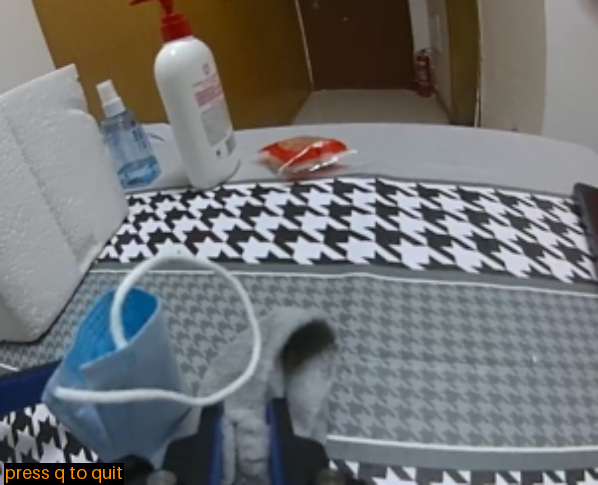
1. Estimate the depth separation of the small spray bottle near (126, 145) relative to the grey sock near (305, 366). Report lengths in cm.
Subtracting the depth of the grey sock near (305, 366) from that of the small spray bottle near (126, 145) gives 22.9 centimetres.
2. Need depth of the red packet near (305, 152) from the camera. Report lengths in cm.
The depth at the red packet near (305, 152) is 33.5 centimetres.
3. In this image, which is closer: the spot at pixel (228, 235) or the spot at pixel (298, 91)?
In the comparison between the spot at pixel (228, 235) and the spot at pixel (298, 91), the closer to the camera is the spot at pixel (228, 235).
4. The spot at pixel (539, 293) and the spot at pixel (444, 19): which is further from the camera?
In this photo, of the spot at pixel (539, 293) and the spot at pixel (444, 19), the more distant one is the spot at pixel (444, 19).
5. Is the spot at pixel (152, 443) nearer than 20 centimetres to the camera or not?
Yes
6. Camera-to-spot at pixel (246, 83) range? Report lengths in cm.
The spot at pixel (246, 83) lies at roughly 197.9 centimetres from the camera.
